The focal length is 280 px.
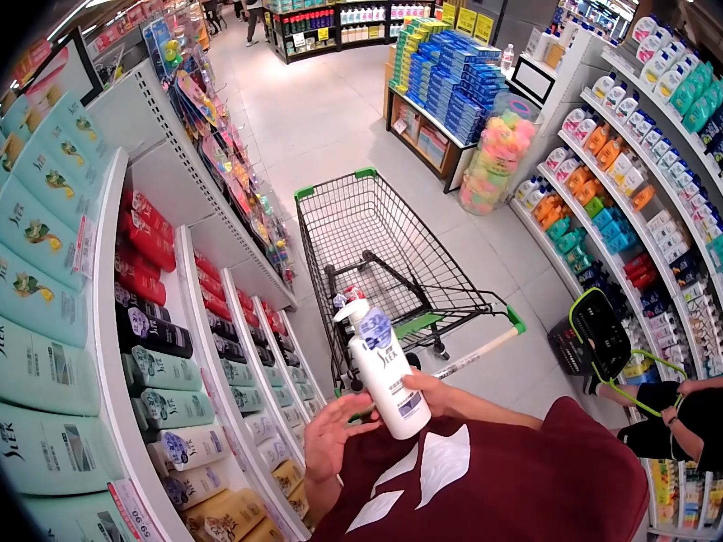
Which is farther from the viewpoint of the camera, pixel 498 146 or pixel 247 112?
pixel 247 112

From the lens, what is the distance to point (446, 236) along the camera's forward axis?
172.6cm

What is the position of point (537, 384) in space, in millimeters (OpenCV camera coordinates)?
(1089, 710, 1373)

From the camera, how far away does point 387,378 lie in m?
0.353

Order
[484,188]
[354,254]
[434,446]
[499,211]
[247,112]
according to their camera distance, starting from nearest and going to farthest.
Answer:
1. [434,446]
2. [354,254]
3. [484,188]
4. [499,211]
5. [247,112]

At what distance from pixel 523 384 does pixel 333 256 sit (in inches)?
53.83

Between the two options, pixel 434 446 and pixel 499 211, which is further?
pixel 499 211

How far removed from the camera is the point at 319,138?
229.6 centimetres

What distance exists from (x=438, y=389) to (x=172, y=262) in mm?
657

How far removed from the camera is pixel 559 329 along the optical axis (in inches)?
51.96

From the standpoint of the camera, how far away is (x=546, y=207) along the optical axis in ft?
5.050

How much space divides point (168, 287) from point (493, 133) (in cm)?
162.3

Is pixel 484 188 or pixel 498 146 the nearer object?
pixel 498 146

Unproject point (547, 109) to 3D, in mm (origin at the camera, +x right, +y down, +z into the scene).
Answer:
(1005, -916, 1081)

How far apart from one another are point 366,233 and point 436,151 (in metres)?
1.068

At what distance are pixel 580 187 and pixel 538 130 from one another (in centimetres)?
43.6

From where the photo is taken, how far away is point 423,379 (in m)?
0.368

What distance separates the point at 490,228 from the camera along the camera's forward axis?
1829 mm

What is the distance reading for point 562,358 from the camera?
1383mm

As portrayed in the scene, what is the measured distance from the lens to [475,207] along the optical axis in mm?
1745

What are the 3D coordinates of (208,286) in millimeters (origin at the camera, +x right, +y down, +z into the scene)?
(-471, 45, 759)

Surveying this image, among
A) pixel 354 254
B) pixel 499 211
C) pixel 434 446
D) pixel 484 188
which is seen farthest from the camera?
pixel 499 211

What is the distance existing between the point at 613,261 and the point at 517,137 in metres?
0.964
